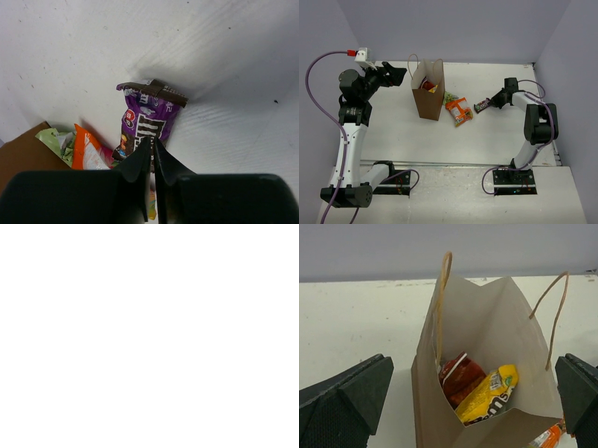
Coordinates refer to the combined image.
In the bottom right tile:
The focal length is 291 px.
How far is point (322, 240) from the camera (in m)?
0.55
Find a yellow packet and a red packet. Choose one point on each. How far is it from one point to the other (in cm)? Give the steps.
Yellow packet: pixel (488, 399), depth ≈ 38.4 cm
Red packet: pixel (461, 376), depth ≈ 39.5 cm
Gap in the image plane ≈ 4.6 cm
Depth gap = 39.5 − 38.4 = 1.1 cm
Straight-line distance = √(gap in the image plane² + depth gap²) = √(4.6² + 1.1²) = 4.7 cm
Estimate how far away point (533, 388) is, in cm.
36.5
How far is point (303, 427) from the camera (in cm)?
8.2
